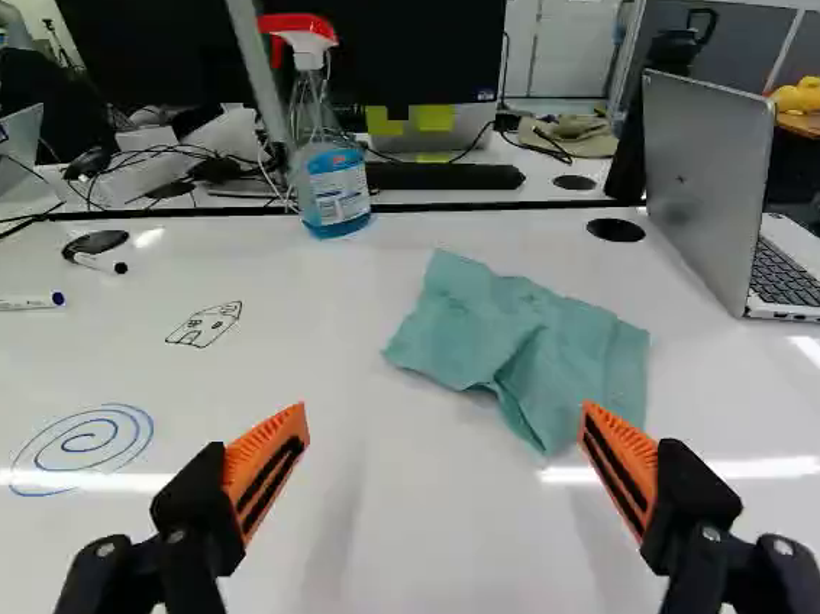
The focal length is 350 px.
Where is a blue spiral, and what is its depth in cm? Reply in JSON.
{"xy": [81, 448], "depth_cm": 26.5}
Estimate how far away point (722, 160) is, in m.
0.341
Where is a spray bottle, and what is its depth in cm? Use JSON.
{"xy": [333, 191], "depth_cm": 50.6}
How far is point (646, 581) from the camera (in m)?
0.200
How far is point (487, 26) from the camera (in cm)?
59.0
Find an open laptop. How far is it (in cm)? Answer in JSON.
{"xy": [706, 186], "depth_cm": 38.5}
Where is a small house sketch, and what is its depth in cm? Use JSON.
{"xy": [206, 323], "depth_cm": 38.2}
